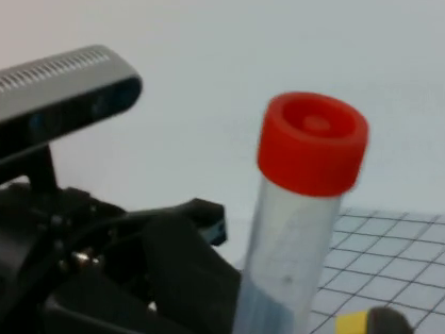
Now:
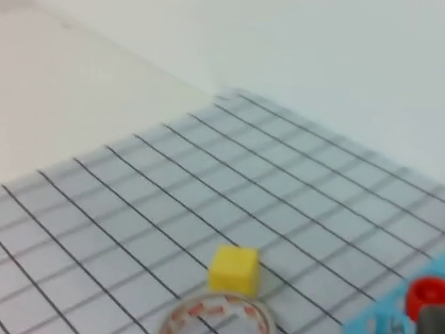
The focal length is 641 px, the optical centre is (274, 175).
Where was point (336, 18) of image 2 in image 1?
[367, 112]
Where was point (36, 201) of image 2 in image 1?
out of view
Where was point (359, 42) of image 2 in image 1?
[392, 123]
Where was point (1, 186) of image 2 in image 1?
out of view
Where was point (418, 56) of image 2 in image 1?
out of view
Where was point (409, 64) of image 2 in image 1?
[441, 124]
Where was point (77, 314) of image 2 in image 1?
out of view
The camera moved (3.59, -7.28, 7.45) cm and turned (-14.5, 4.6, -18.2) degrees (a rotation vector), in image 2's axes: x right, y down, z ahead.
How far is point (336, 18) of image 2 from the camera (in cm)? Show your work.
In image 1: (367, 112)
Lens distortion: small
Corrected for the turn = (367, 112) rotated by (14.5, -4.6, 18.2) degrees = (361, -29)
Shift in y = -29 − 18 = -47 px
Pixels from centre = -29 − 175 = -204 px
Depth = (focal length × move down − pixels from centre × move ahead) / shift = (641 × (-7.28) − (-204) × 7.45) / (-47) = (-4666.48 − (-1519.8)) / (-47) = -3146.68 / (-47) = 67.0 cm
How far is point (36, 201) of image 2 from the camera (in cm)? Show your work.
In image 1: out of view, so can't triangulate
Depth ≈ 65.1 cm
